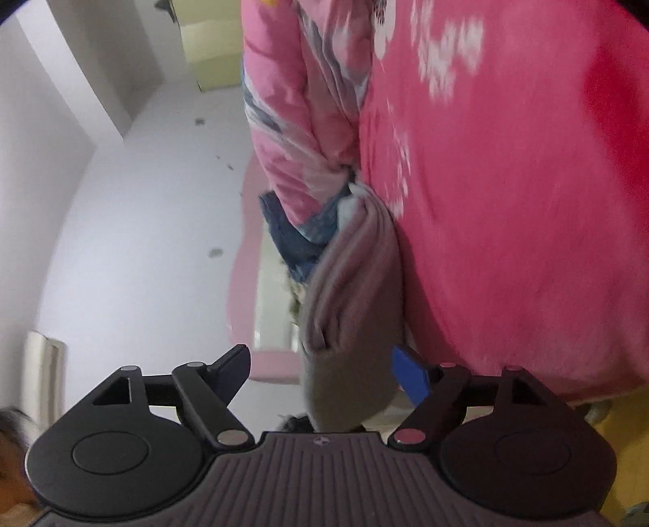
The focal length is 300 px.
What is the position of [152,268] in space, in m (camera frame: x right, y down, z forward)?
(-1.005, -0.045, 1.589)

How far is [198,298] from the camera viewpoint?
1.520m

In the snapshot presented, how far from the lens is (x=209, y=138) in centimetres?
194.3

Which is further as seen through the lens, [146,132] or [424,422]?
[146,132]

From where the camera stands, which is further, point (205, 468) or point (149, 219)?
point (149, 219)

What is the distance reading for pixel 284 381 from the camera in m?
1.364

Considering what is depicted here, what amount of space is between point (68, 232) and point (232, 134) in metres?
1.521

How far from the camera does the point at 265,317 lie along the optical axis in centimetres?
140.1

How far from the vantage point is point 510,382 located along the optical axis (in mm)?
71

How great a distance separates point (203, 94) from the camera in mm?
2161

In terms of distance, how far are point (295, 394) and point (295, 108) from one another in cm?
122.1

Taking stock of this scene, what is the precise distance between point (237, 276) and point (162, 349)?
578 mm

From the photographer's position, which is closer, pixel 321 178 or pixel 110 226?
pixel 321 178

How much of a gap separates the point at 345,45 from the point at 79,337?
80.83 inches

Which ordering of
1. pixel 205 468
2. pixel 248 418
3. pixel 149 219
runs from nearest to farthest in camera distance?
pixel 205 468, pixel 248 418, pixel 149 219

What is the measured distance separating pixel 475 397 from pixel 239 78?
270.9 cm

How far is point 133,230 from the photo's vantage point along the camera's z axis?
169.5 centimetres

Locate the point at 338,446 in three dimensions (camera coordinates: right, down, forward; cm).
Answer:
(0.3, 3.4, 5.4)

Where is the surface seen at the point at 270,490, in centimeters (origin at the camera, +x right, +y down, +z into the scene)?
(-0.9, 3.6, 4.1)

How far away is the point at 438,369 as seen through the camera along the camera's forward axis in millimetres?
89

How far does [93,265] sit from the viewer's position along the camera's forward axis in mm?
1614

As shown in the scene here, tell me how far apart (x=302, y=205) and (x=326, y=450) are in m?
0.776

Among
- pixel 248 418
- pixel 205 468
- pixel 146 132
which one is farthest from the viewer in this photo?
pixel 146 132
